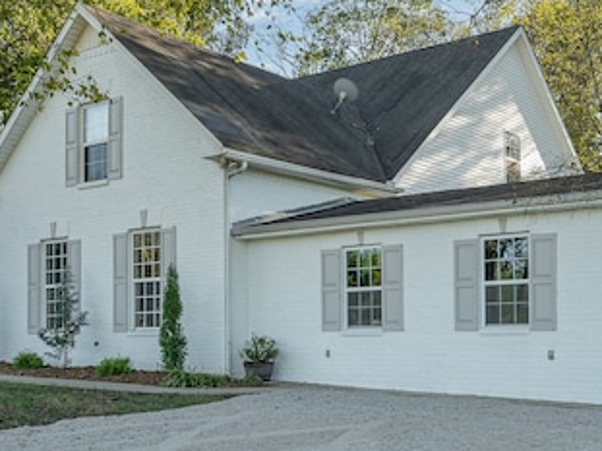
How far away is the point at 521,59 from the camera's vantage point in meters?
19.4

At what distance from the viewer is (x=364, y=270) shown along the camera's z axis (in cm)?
1311

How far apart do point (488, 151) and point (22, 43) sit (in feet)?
32.1

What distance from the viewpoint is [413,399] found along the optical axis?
1116 cm

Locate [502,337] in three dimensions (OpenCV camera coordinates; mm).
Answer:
(2730, 1521, 11455)

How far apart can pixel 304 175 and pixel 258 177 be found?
86 centimetres

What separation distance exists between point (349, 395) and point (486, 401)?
1893 mm

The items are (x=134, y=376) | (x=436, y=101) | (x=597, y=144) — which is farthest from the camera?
(x=597, y=144)

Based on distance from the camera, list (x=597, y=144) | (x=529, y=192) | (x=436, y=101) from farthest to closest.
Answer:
1. (x=597, y=144)
2. (x=436, y=101)
3. (x=529, y=192)

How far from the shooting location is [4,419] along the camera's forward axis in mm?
9570

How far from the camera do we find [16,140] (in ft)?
61.8

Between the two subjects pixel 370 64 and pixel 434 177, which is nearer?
pixel 434 177

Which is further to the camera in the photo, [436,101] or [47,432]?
[436,101]

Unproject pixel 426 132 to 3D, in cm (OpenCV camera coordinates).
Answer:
(253, -186, 1695)

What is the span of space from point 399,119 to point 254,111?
3452 mm

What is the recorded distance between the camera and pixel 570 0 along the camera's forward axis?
71.3 ft

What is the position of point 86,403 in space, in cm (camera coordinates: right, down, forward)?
(-259, 217, 1094)

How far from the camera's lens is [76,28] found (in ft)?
55.0

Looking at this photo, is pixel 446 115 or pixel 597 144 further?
pixel 597 144

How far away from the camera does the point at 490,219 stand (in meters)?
11.5

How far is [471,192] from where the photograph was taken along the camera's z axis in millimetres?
12712

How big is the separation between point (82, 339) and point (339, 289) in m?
6.05

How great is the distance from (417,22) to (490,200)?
21.1 metres
